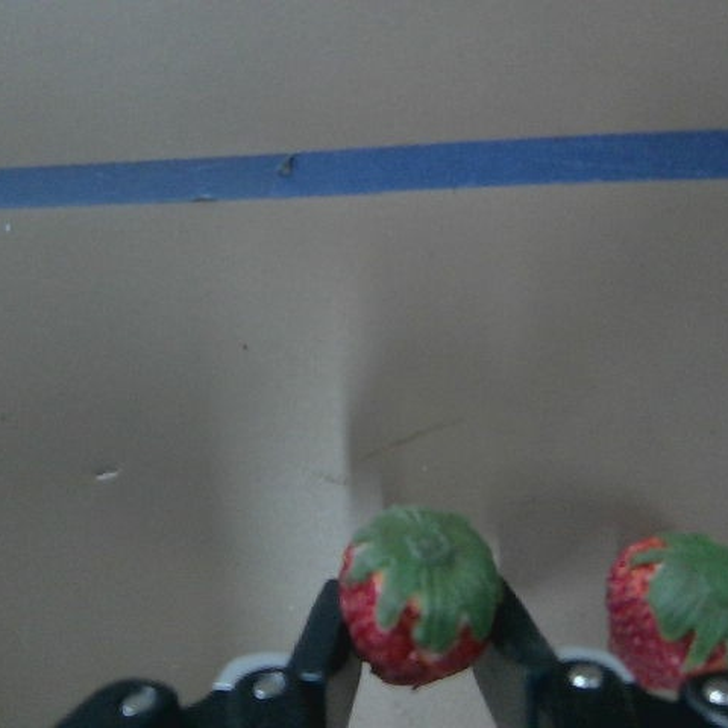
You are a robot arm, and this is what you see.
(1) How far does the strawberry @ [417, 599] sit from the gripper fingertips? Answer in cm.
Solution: Roughly 3.7cm
